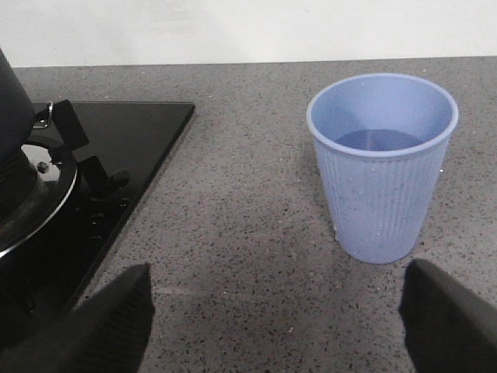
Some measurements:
How far off are the gripper fingertips from the pale blue ribbed cup @ [378, 190]? Use meters. Roughly is fine. Answer: About 0.13 m
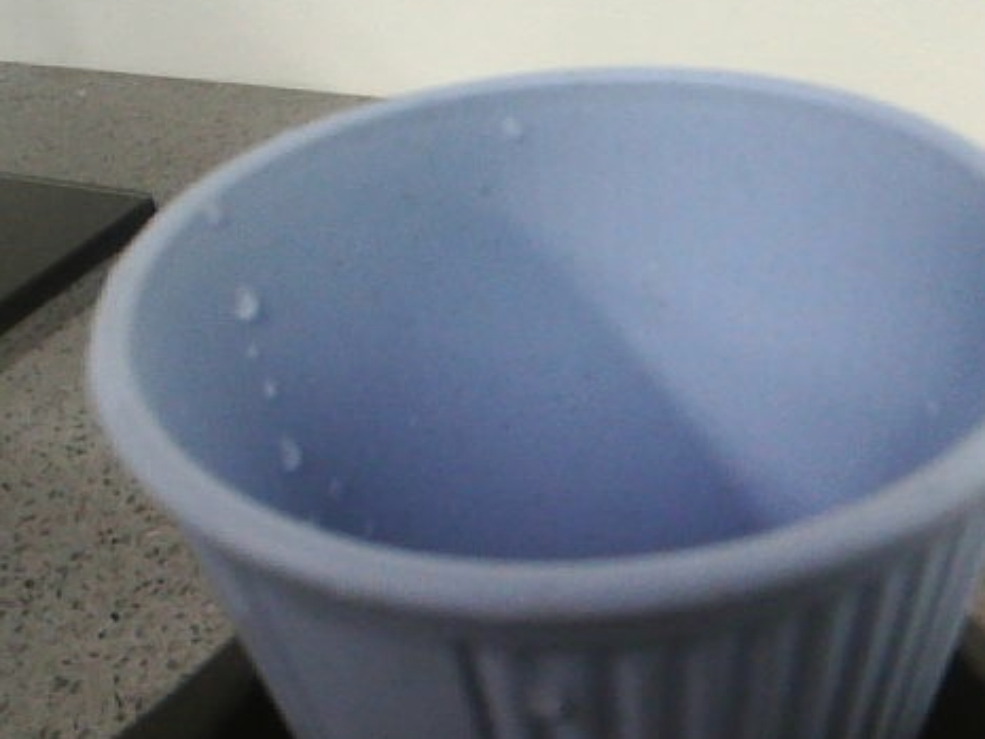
How far off are the gripper fingertips from the pale blue ribbed cup @ [587, 420]? Use meters. Roughly is fine. Answer: About 0.03 m
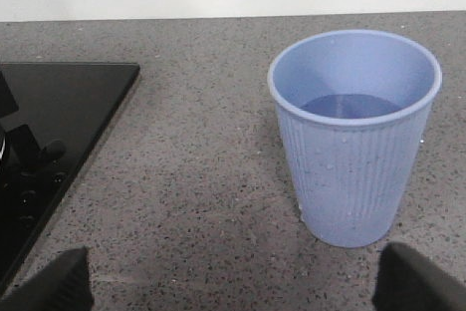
How far off are the gripper fingertips from the pale blue ribbed cup @ [350, 163]? Use meters. Roughly is fine. Answer: About 0.13 m
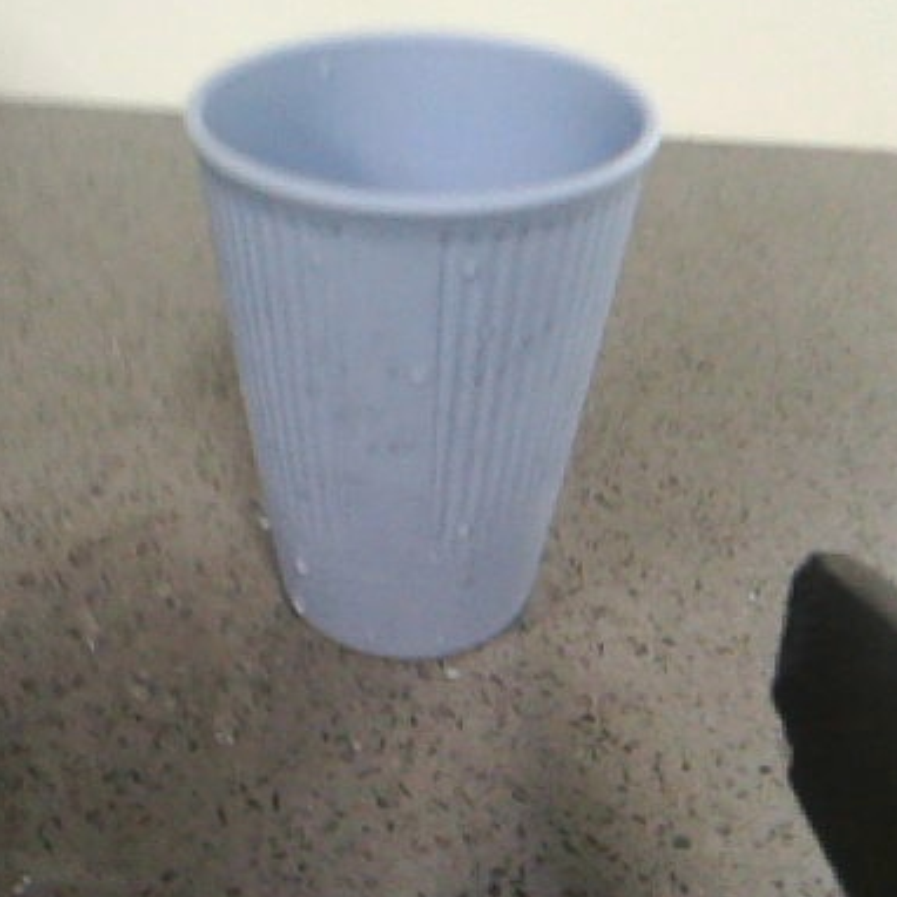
How far off are the gripper fingertips from the pale blue ribbed cup @ [433, 261]? Use meters. Roughly is fine. Answer: About 0.07 m
